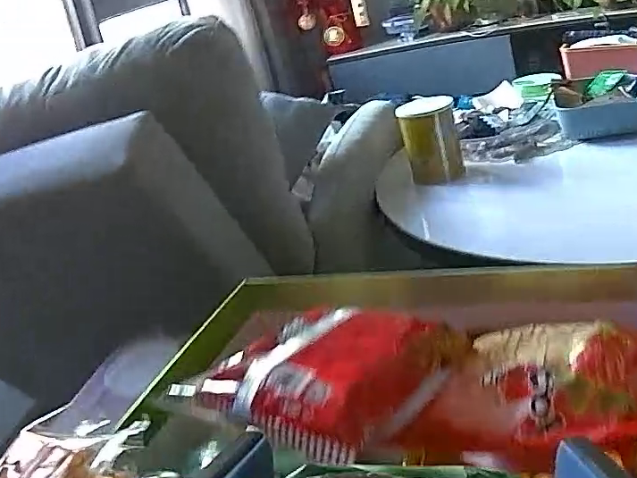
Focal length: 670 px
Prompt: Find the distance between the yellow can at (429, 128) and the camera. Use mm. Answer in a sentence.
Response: The yellow can at (429, 128) sits 928 mm from the camera.

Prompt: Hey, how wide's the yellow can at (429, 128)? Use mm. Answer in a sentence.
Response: Measured across, the yellow can at (429, 128) comes to 80 mm.

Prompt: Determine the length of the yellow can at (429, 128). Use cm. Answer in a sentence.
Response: The length of the yellow can at (429, 128) is about 13 cm.

